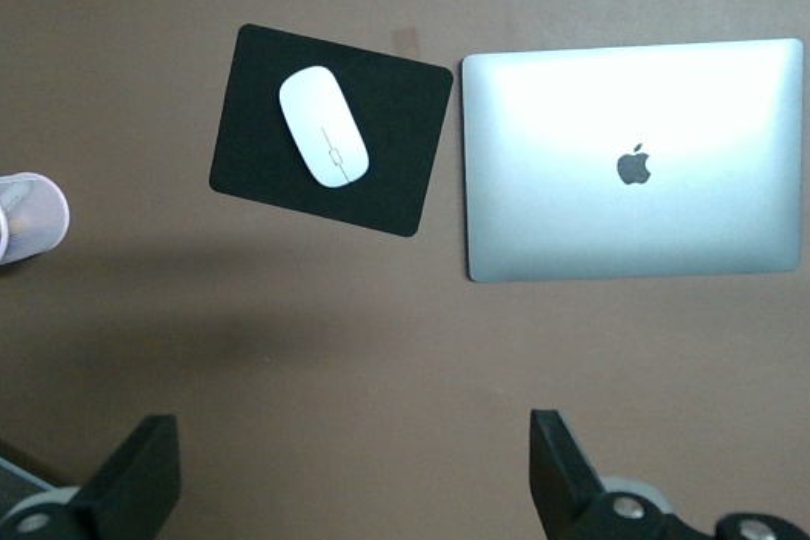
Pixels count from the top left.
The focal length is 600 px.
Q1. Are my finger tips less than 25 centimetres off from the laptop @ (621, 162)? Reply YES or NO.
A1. NO

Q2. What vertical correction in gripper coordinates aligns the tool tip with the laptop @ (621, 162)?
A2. up by 6.4 centimetres

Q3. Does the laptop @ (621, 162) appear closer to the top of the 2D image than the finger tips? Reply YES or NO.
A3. YES

